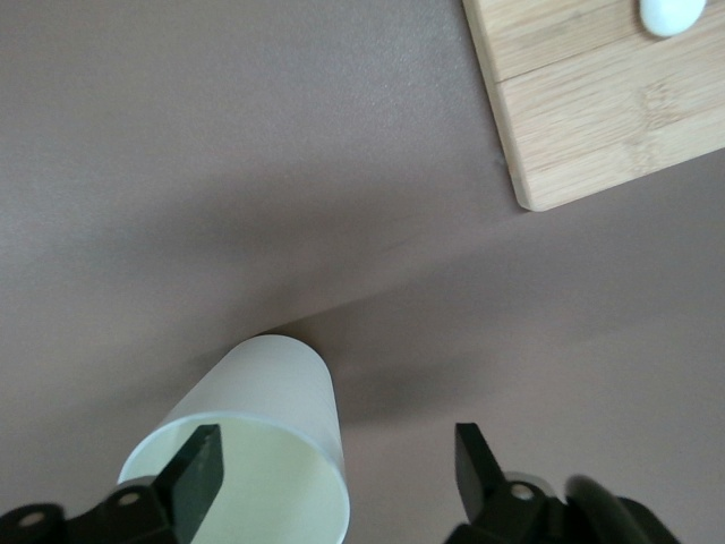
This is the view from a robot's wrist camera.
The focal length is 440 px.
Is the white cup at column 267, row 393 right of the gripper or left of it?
Left

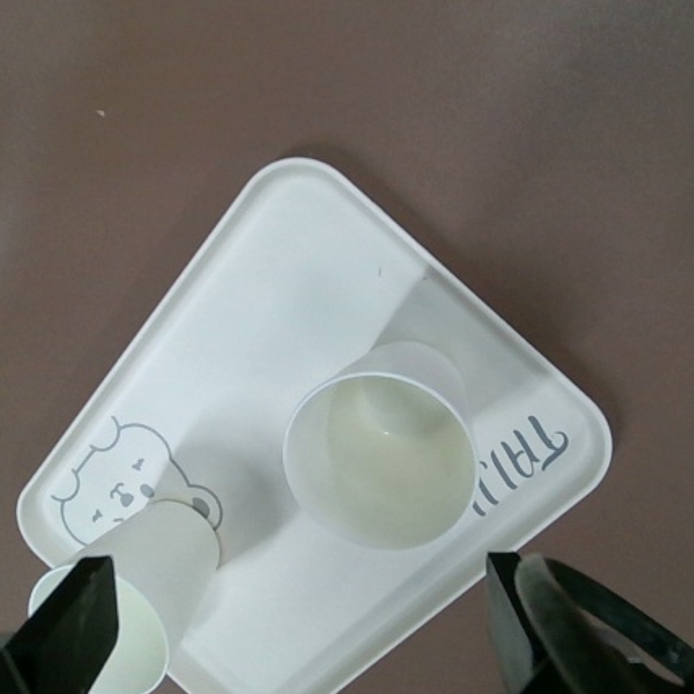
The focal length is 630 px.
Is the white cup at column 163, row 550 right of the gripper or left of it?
Left

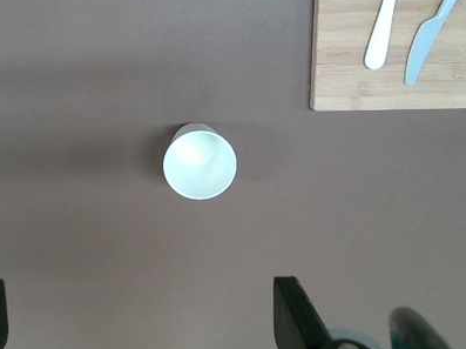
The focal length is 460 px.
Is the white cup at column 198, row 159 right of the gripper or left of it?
Right

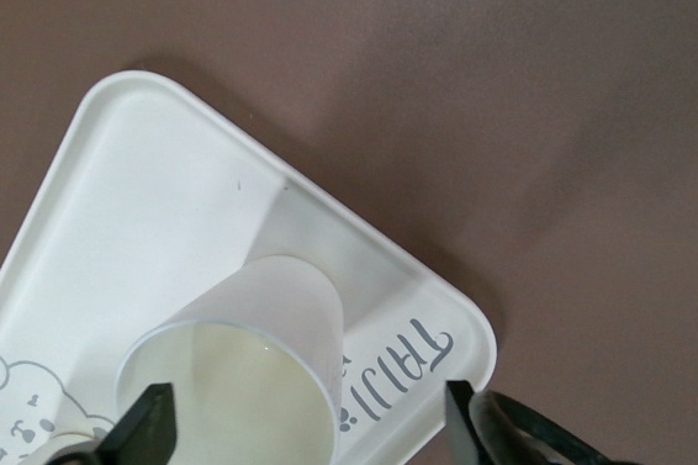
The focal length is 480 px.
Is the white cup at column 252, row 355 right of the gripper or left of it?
Left

